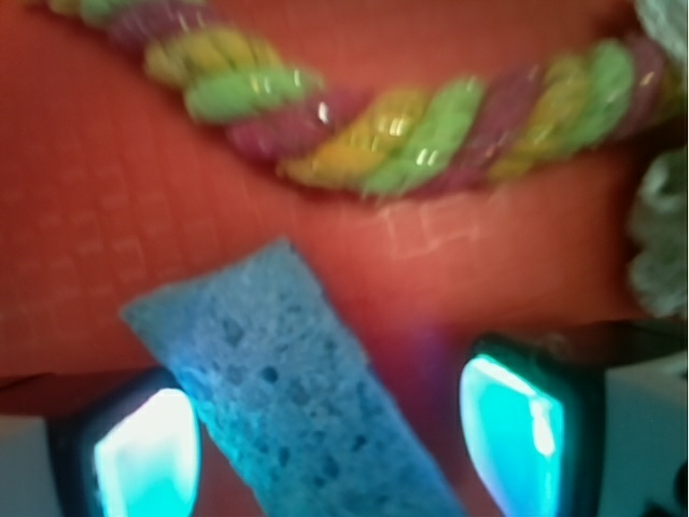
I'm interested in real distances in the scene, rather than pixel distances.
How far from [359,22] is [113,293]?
0.244ft

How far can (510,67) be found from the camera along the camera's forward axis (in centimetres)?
7.0

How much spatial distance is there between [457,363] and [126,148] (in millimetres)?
80

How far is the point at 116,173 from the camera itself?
0.231 feet

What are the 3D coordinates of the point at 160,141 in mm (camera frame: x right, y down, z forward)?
(-34, -25, 70)

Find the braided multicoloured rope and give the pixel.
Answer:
(431, 129)

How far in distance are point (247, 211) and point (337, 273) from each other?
22 millimetres

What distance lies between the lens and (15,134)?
0.070m

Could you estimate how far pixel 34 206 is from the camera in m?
0.071

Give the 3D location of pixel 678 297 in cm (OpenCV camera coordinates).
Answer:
(6.6, 0.6, 6.0)

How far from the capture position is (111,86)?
7.0cm

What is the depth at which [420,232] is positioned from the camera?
7.1 cm

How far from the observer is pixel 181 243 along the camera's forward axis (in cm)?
7.1

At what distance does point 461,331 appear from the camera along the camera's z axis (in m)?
0.071
